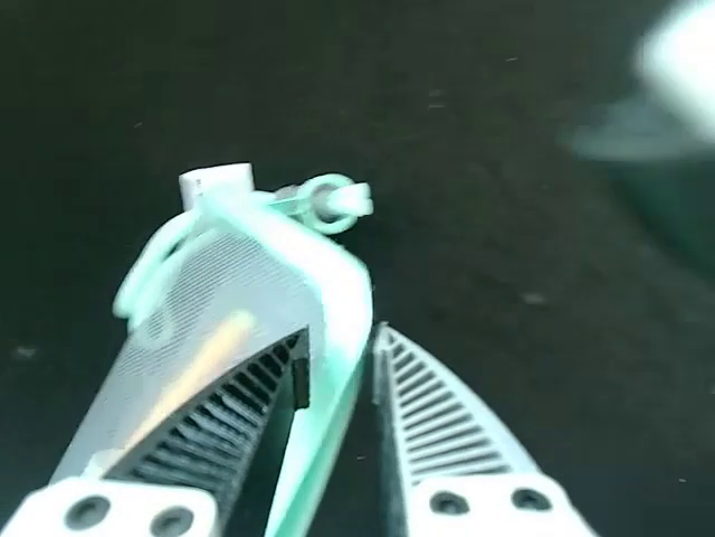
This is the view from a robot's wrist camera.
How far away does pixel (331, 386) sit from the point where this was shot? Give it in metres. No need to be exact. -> 0.12 m
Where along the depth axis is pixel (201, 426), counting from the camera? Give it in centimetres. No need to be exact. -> 10 cm
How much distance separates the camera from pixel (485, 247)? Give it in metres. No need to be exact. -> 0.21 m
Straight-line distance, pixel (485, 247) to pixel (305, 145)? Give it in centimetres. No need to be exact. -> 9 cm
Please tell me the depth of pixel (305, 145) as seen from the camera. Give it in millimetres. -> 233 mm
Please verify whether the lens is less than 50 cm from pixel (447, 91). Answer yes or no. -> Yes
